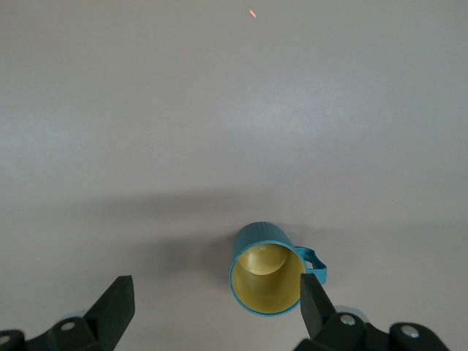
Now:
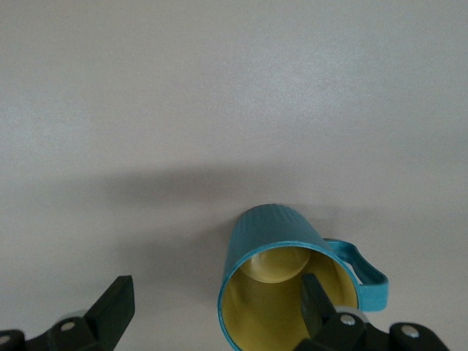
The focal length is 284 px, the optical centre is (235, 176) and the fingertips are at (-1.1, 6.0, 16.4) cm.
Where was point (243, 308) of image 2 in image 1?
[245, 290]
